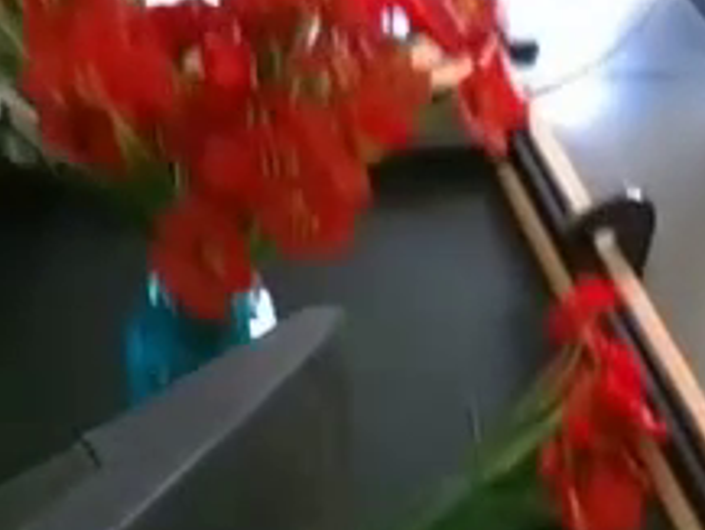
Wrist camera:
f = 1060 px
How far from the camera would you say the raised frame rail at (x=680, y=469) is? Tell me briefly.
About 58.1 centimeters from the camera.
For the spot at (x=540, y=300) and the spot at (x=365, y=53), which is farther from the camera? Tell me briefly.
That's the spot at (x=540, y=300).
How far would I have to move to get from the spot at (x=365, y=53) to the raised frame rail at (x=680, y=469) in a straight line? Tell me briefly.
I'd say 34.6 centimeters.
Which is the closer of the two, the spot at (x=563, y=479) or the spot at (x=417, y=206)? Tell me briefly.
That would be the spot at (x=563, y=479).
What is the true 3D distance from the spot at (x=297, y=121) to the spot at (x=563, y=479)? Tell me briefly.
I'd say 27.8 centimeters.
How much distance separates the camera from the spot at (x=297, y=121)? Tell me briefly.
Estimated at 34.5 centimeters.
